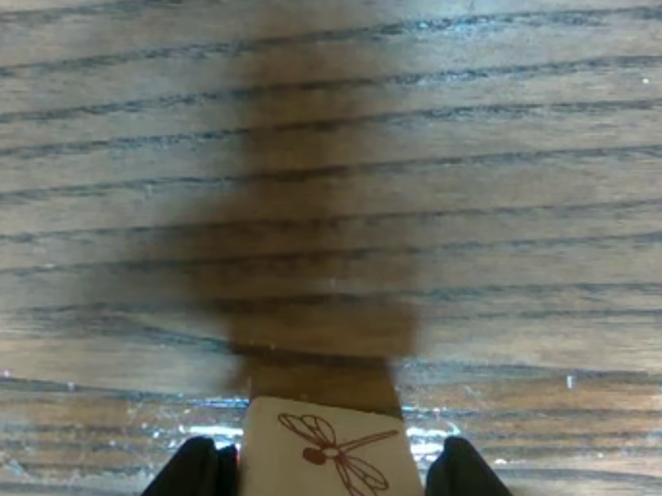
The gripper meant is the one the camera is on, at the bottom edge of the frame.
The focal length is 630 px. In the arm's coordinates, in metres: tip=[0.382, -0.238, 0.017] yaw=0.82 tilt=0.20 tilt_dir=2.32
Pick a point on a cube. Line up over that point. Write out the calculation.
Cube: at (321, 446)
Going straight down, the gripper lands at: (305, 472)
Offset right in the picture ~ 0.003 m
Offset up in the picture ~ -0.002 m
Picture right, in the arm's axes = (cos(yaw), sin(yaw)) = (cos(0.82), sin(0.82)) = (0.682, 0.731)
Picture up, in the arm's axes = (-sin(yaw), cos(yaw)) = (-0.731, 0.682)
Move = offset right * picture right + offset up * picture up = 0.003 * (0.682, 0.731) + (-0.002) * (-0.731, 0.682) = (0.004, 0.001) m
Target = tip + move = (0.382, -0.238) + (0.004, 0.001) = (0.386, -0.237) m
Length of the move = sqrt(0.004**2 + 0.001**2) = 0.004 m
Lined up before moving (within 0.02 m)? 0.004 < 0.02, so yes
